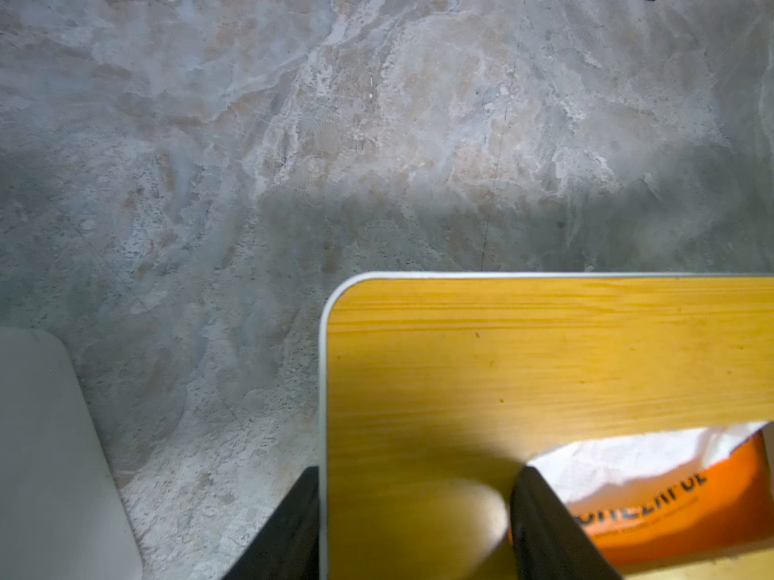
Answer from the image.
### Robot: what's my move to the orange pack @ (713, 512) in my own frame, on all axes?
Roughly 3.6 inches to the right, 0.6 inches down and 0.0 inches forward.

